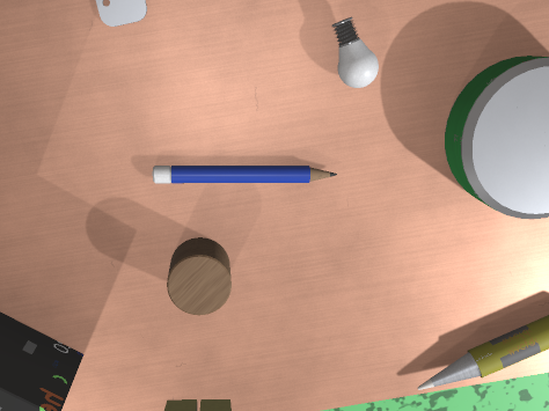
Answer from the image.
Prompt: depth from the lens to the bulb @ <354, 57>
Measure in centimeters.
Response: The depth is 35.1 cm.

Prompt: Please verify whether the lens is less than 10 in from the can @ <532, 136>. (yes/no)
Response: No.

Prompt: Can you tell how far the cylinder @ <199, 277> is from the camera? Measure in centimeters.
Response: I'd say 35.7 cm.

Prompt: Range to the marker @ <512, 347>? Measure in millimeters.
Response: Around 403 mm.

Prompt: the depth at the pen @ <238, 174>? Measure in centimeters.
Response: 37.0 cm, roughly.

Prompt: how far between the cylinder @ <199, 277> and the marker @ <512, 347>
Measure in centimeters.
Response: It's about 19.4 cm.

